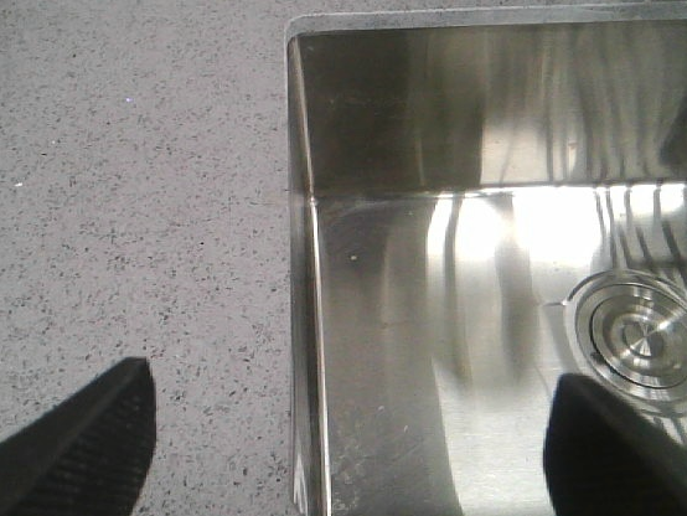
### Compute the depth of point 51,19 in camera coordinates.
around 42.5cm

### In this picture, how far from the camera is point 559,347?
around 49.1cm

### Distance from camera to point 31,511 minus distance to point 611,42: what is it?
around -39.4cm

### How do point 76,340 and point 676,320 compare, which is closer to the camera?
point 76,340

